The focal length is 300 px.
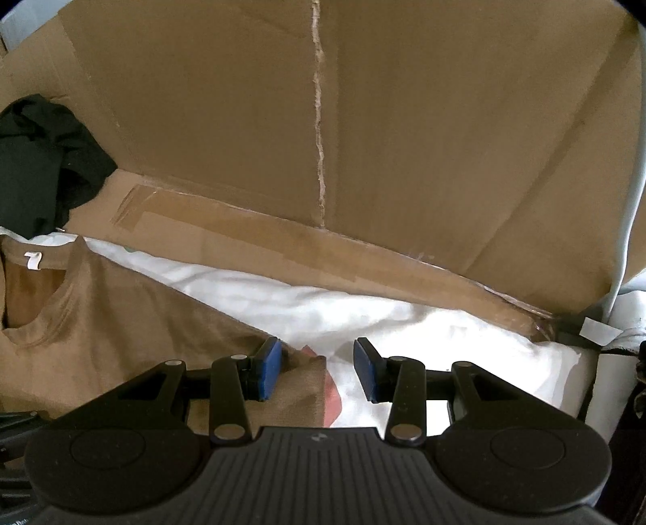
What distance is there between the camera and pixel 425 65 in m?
0.096

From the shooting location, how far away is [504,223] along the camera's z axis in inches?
6.02

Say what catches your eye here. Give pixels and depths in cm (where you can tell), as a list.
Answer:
- garment (45, 162)
- sheet (363, 307): 18.5 cm
- cardboard (404, 121): 12.7 cm

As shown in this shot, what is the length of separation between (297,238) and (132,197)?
0.638 feet

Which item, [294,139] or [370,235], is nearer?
[294,139]

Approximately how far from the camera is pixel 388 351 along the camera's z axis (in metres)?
0.170

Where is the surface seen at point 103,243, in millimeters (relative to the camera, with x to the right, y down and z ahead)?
(-205, -27, 223)

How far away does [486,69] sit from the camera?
0.278 feet

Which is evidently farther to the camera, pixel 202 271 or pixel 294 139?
pixel 202 271

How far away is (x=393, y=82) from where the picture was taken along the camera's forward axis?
0.111m

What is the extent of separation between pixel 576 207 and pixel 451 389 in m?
0.122

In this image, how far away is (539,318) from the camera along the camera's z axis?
0.202 m

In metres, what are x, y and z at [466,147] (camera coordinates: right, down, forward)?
(0.069, -0.061, 0.124)

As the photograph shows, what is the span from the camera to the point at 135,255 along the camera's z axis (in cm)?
21.6

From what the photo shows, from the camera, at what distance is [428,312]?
0.179 metres

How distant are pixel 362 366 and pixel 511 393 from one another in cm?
6.3

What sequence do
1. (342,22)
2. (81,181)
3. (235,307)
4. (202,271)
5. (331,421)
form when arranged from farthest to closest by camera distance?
(81,181), (202,271), (235,307), (331,421), (342,22)

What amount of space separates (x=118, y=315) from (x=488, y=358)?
255 mm
